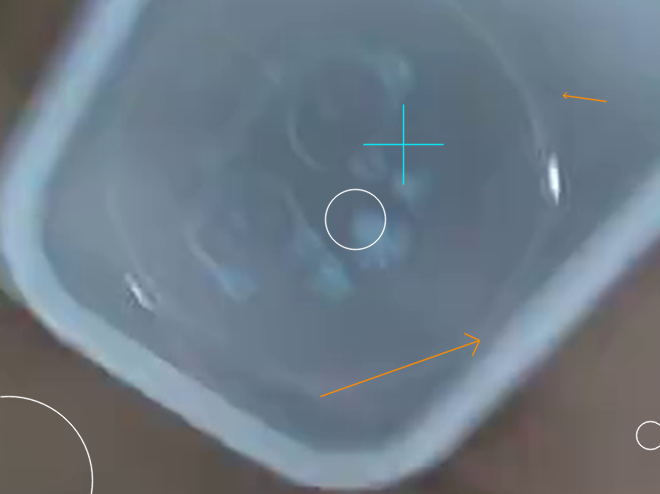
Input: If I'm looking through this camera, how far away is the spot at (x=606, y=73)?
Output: 7 in.
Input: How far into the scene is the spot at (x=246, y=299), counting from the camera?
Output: 8 in.
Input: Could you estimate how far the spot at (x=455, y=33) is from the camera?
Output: 7 in.
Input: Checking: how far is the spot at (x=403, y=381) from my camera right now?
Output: 8 in.
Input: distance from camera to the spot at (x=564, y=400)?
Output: 8 in.
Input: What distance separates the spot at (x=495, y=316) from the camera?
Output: 8 in.
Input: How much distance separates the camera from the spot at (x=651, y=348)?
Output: 8 in.
